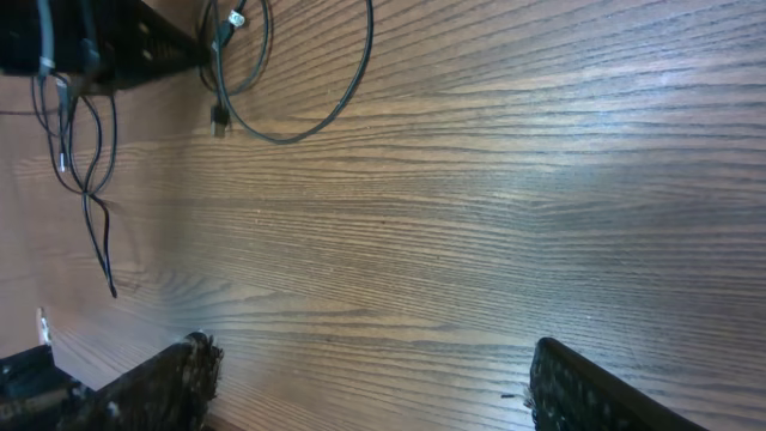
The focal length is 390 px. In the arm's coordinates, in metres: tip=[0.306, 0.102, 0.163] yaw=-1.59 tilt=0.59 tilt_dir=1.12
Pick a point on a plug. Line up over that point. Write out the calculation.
Plug: at (219, 113)
Going straight down, the gripper lands at: (527, 225)
Offset right in the image ≈ -0.294 m
Offset up in the image ≈ 0.075 m
Image right, in the arm's axes = (cos(yaw), sin(yaw)) = (cos(-1.59), sin(-1.59)) = (-0.019, -1.000)
Image up, in the arm's axes = (-sin(yaw), cos(yaw)) = (1.000, -0.019)
Move = offset right · image right + offset up · image up = -0.294 · (-0.019, -1.000) + 0.075 · (1.000, -0.019) = (0.081, 0.293) m
New position = tip + move = (0.306, 0.102) + (0.081, 0.293) = (0.387, 0.395) m
Distance to move = √(0.081² + 0.293²) = 0.304 m
Lined up before the move (within 0.02 m)? 0.304 ≥ 0.02, so no
